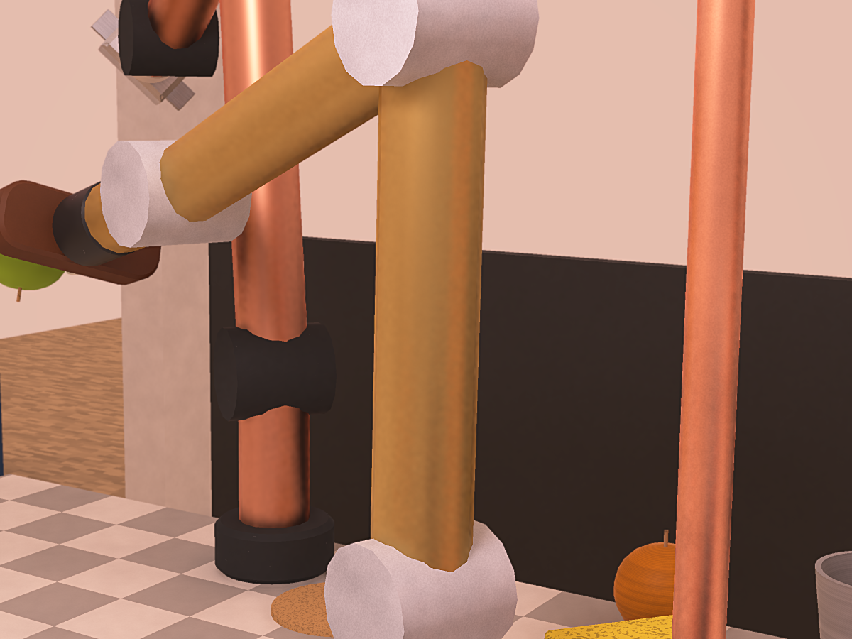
Operator: The spot at pixel x=651, y=584 vs the spot at pixel x=401, y=527, which is nearer the lens?
Robot: Between the spot at pixel x=651, y=584 and the spot at pixel x=401, y=527, the one more in the foreground is the spot at pixel x=401, y=527.
Operator: In this image, which is closer: the spot at pixel x=127, y=579 or the spot at pixel x=270, y=84?
Robot: Of the spot at pixel x=127, y=579 and the spot at pixel x=270, y=84, the camera is closer to the spot at pixel x=270, y=84.
Operator: Please verify whether the lens is less than 600 mm from the spot at pixel x=281, y=522. Return a boolean.
Robot: False
Operator: Give me the range from the camera to the spot at pixel x=210, y=233.
Robot: The spot at pixel x=210, y=233 has a depth from the camera of 841 mm.
Operator: What distance is there between the spot at pixel x=281, y=522 and the spot at pixel x=401, y=527?
Robot: Measured point to point, the spot at pixel x=281, y=522 and the spot at pixel x=401, y=527 are 334 mm apart.
Operator: If you measured straight from the spot at pixel x=127, y=579 to the spot at pixel x=270, y=84 with a ruler, what would you get?
Robot: The 3D distance between the spot at pixel x=127, y=579 and the spot at pixel x=270, y=84 comes to 410 mm.
